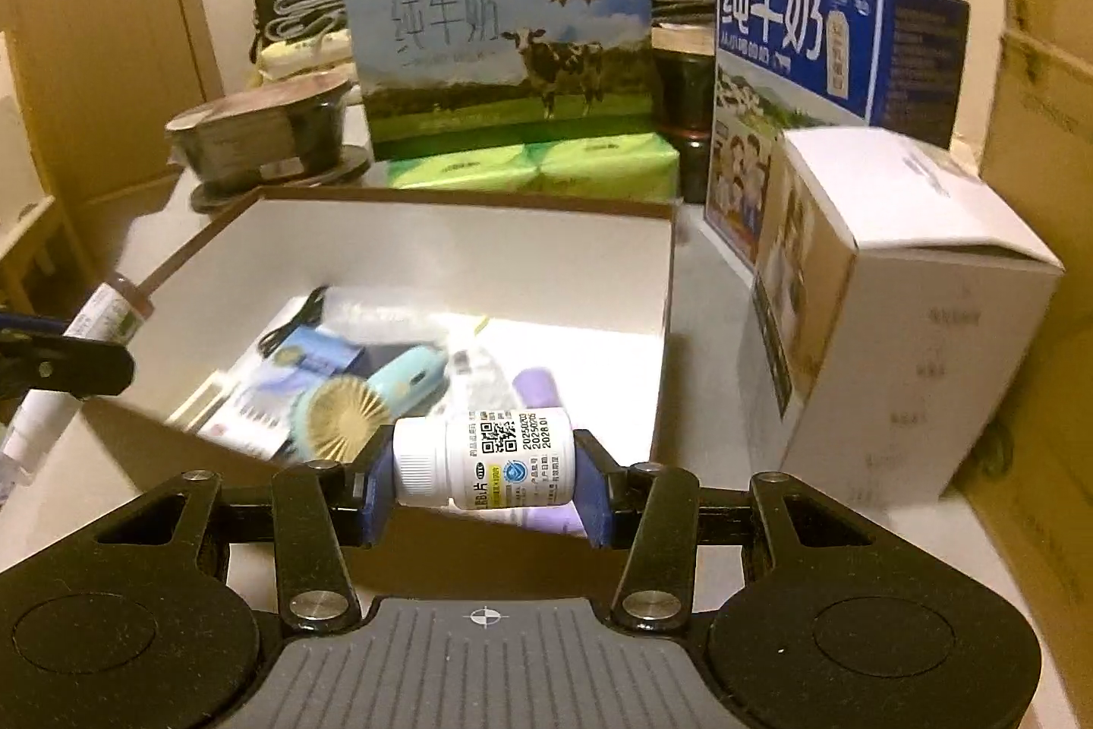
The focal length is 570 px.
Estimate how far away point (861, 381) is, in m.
0.22
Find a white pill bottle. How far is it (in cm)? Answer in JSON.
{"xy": [479, 460], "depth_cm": 12.4}
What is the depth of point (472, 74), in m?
0.48
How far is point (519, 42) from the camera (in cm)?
46.5
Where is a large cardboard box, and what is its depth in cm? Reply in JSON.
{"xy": [901, 291], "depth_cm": 19.1}
